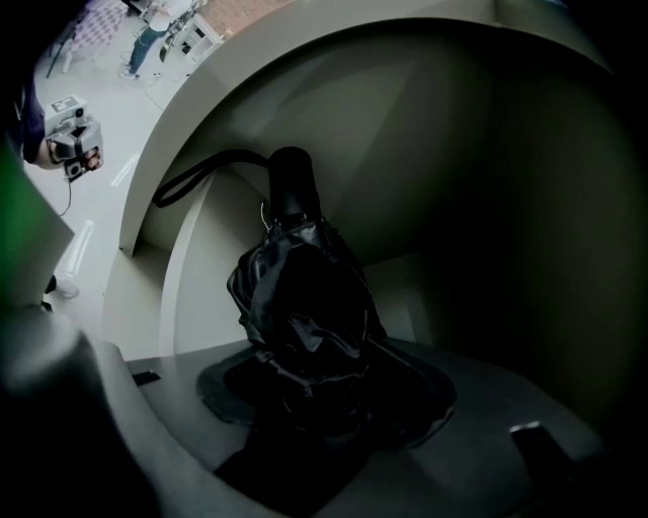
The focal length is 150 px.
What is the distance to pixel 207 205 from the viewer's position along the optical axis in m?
0.086

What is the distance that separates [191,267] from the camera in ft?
0.237

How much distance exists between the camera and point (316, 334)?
0.070 m

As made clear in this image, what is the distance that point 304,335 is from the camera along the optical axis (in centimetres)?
6.9

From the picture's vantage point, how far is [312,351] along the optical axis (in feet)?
0.226

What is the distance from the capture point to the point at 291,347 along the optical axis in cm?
7.0
